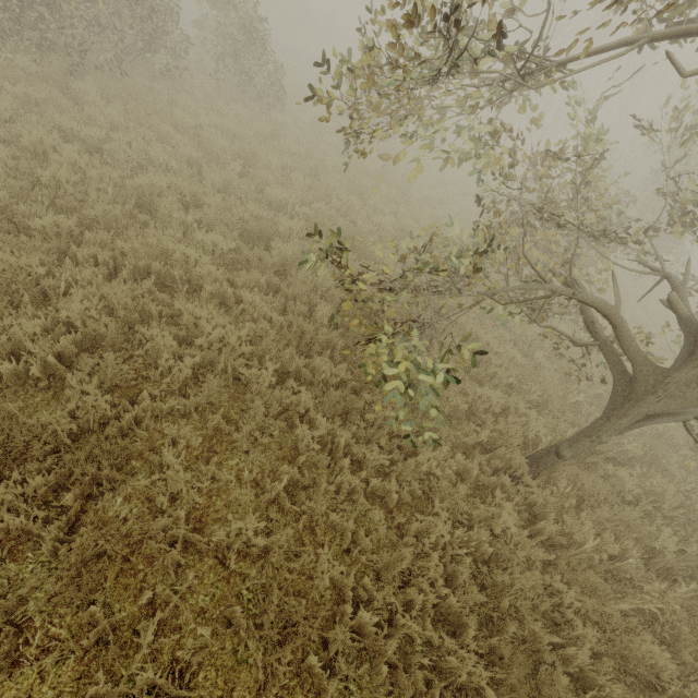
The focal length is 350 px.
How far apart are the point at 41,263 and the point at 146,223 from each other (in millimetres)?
1895

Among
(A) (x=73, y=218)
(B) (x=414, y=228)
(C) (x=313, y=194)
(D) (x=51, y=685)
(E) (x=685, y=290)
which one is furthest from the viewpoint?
(B) (x=414, y=228)

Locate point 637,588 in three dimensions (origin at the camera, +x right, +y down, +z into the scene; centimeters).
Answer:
(374, 311, 453)

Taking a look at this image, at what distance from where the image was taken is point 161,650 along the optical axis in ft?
9.11

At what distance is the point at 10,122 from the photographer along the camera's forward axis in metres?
6.53

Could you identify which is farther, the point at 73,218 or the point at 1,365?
the point at 73,218

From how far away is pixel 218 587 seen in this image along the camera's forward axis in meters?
3.18

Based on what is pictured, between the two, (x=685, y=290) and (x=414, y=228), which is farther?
(x=414, y=228)

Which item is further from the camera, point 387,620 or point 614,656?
point 614,656

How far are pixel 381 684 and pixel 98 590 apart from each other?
8.48 ft

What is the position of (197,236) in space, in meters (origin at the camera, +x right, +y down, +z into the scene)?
(-2.44, -1.82, 5.63)

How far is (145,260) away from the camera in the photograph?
5.17 metres

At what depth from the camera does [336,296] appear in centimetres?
610

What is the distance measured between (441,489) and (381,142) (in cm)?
1661

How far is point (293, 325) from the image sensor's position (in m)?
4.97

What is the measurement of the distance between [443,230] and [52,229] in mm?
9259

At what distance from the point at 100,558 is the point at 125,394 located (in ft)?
5.63

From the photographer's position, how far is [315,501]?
3850 mm

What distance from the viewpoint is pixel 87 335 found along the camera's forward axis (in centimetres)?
414

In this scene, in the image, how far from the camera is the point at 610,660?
3652 mm

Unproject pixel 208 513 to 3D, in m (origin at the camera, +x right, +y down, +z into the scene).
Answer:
(-1.43, 1.67, 3.55)

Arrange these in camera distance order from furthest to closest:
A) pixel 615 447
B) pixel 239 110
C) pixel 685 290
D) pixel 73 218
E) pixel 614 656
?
pixel 239 110 > pixel 615 447 > pixel 73 218 > pixel 685 290 > pixel 614 656

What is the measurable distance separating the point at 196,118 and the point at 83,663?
438 inches
